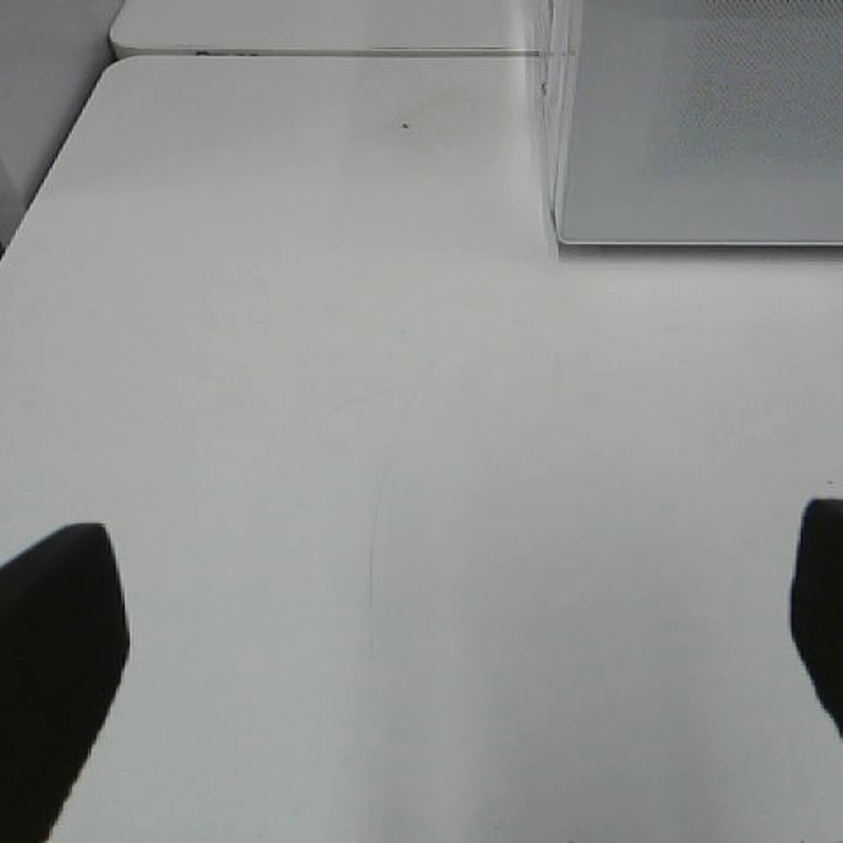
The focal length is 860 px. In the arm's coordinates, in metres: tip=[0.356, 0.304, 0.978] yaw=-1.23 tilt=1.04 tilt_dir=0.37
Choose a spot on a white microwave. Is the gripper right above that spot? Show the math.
White microwave: at (706, 122)
Going straight down, the gripper lands: below the image
Gap right in the image: about 0.129 m
Gap up in the image: about 0.350 m
Image right, in the arm's axes = (cos(yaw), sin(yaw)) = (cos(-1.23), sin(-1.23)) = (0.334, -0.942)
Image up, in the arm's axes = (-sin(yaw), cos(yaw)) = (0.942, 0.334)
Move = gap right * image right + gap up * image up = 0.129 * (0.334, -0.942) + 0.350 * (0.942, 0.334) = (0.373, -0.005) m
Goal = tip + move = (0.356, 0.304) + (0.373, -0.005) = (0.729, 0.299) m
Distance to move = sqrt(0.373^2 + (-0.005)^2) = 0.373 m
Lined up (within 0.02 m)? 0.373 >= 0.02, so no
